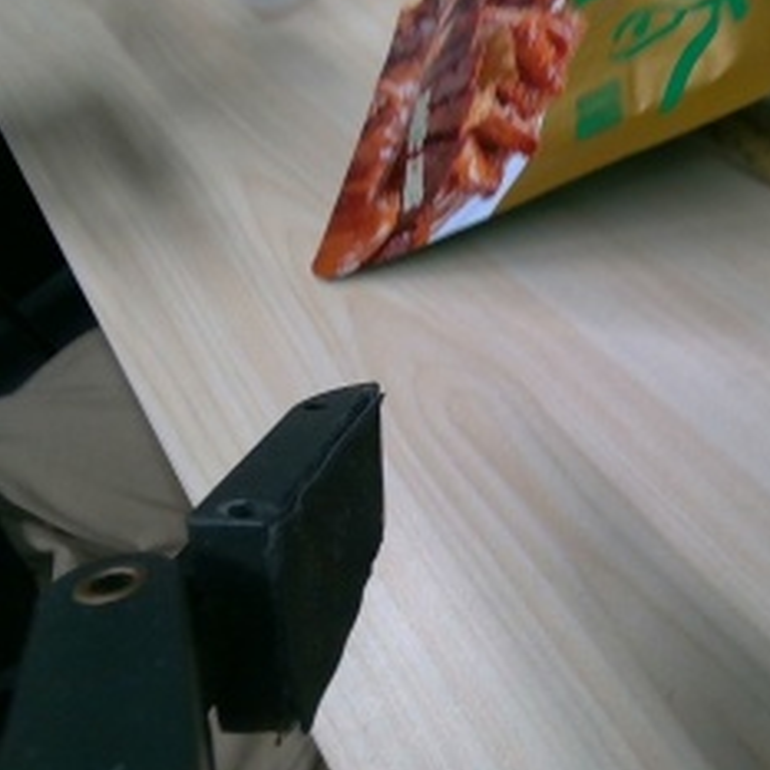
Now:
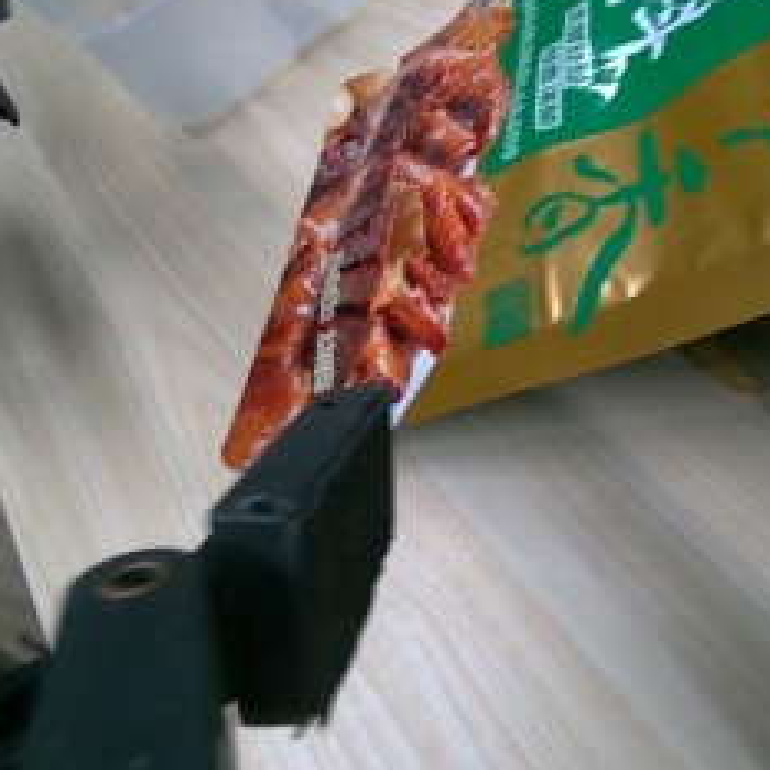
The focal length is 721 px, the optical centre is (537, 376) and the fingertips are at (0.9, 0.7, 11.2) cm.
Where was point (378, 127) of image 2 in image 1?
out of view
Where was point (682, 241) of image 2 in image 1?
[763, 26]
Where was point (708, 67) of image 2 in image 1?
out of view
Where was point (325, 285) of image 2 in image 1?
[411, 125]
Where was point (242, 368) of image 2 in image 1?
[327, 203]
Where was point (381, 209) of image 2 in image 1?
[469, 52]
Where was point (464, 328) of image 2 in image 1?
[555, 130]
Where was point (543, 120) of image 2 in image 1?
out of view
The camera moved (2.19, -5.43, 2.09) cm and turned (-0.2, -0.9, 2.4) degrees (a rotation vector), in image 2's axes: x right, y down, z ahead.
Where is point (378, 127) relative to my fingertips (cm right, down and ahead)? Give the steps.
Same point in image 1: out of view, so can't triangulate
Depth by eye ~ 22.7 cm
Right of the camera = (x - centre x) * depth / focal length = (378 - 537) * 22.7 / 721 = -5.0 cm
Down from the camera = (y - centre y) * depth / focal length = (127 - 376) * 22.7 / 721 = -7.8 cm
From the fingertips = (right, down, depth) - fingertips = (-5.0, -7.8, 22.7) - (0.9, 0.7, 11.2) = (-5.9, -8.5, 11.5) cm
Between the fingers? no
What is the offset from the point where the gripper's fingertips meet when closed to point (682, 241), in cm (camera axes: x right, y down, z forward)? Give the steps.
Same point in image 1: (763, 26)
Lens distortion: small
Without the rotation = (763, 26) rotated by (0.2, 0.9, -2.4) degrees = (761, 12)
Disparity in y = 12 - 241 = -229 px
Pixels from centre = 12 - 376 = -364 px
Depth = (focal length * move down - pixels from centre * move ahead) / disparity = (721 * (-5.43) - (-364) * 2.09) / (-229) = (-3915.03 - (-760.76)) / (-229) = -3154.27 / (-229) = 13.8 cm
Right of the camera = (x - centre x) * depth / focal length = (682 - 537) * 13.8 / 721 = 2.8 cm
Down from the camera = (y - centre y) * depth / focal length = (241 - 376) * 13.8 / 721 = -2.6 cm
From the fingertips = (right, down, depth) - fingertips = (2.8, -2.6, 13.8) - (0.9, 0.7, 11.2) = (1.9, -3.3, 2.6) cm
Between the fingers? no
